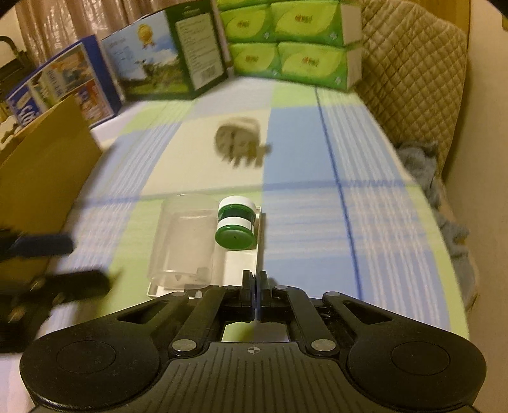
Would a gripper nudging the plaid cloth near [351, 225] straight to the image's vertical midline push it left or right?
left
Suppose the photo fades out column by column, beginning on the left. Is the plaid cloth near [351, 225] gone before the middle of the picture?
no
